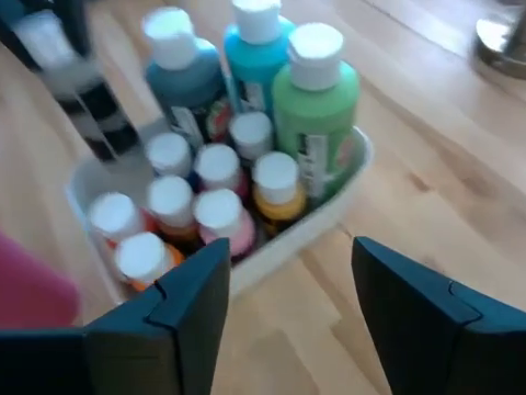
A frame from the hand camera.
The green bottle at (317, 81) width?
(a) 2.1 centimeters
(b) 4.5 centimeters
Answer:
b
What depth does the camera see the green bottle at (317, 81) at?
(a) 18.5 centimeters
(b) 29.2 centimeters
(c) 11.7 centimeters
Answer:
a
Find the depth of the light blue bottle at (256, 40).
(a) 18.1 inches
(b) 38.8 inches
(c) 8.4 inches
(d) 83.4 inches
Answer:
c
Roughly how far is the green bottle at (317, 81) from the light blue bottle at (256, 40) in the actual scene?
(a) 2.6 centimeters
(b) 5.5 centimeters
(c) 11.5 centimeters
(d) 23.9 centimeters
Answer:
b
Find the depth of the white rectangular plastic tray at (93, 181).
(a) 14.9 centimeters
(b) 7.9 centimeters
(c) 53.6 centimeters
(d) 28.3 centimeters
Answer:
d
